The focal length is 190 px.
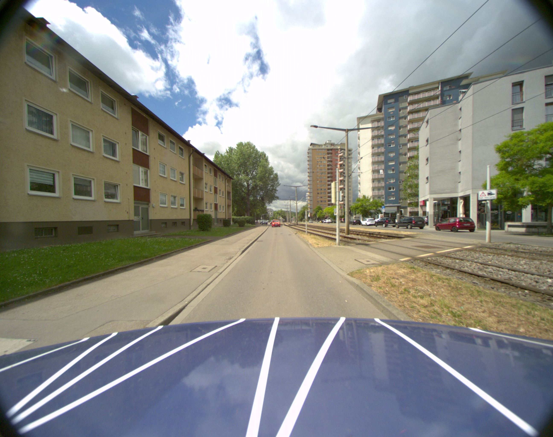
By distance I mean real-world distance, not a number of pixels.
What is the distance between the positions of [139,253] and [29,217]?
4.99 meters

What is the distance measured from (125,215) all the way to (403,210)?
6803 centimetres

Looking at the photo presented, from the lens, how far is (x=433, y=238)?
13290 millimetres

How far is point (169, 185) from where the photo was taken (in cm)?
1863

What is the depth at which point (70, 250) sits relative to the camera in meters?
8.19

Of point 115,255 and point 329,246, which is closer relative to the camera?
point 115,255

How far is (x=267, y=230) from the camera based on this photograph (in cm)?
2860

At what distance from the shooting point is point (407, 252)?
8.10 meters

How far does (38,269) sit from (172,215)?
46.5 ft

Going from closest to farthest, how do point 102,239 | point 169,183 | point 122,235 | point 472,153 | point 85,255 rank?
point 85,255
point 102,239
point 122,235
point 169,183
point 472,153

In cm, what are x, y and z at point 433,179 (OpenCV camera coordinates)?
(2172, -576, 2704)

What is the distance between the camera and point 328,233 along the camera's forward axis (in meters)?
19.4

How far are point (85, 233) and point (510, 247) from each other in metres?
21.3

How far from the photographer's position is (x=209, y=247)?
10857 millimetres

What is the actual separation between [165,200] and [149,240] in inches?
268

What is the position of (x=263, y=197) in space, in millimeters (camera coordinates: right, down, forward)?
(-3690, -6125, 51210)

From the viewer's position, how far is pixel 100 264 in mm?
6217

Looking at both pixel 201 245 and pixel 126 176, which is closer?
pixel 201 245

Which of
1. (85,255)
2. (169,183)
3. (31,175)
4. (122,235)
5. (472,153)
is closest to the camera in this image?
(85,255)

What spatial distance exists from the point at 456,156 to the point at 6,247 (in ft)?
132

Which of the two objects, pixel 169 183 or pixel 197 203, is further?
pixel 197 203

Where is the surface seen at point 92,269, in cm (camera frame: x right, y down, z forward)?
(-537, 142, 565)

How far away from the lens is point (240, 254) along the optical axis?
349 inches
